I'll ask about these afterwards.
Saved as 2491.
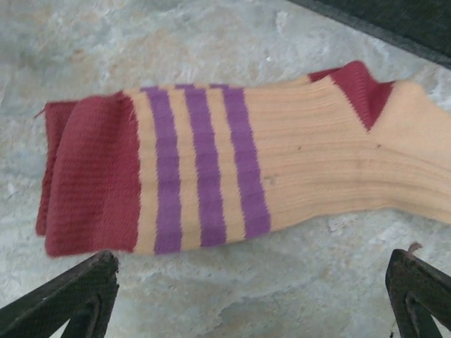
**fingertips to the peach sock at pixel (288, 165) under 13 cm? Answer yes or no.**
yes

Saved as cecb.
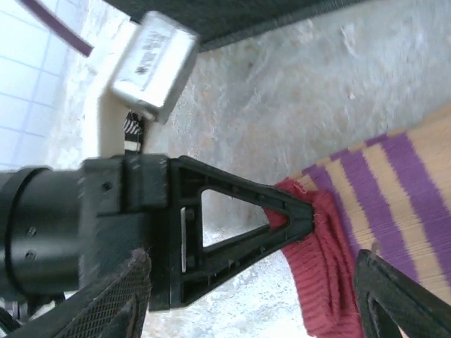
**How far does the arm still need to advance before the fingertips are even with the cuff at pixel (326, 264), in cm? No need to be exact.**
~4 cm

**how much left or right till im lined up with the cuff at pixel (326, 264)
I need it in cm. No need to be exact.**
right 4 cm

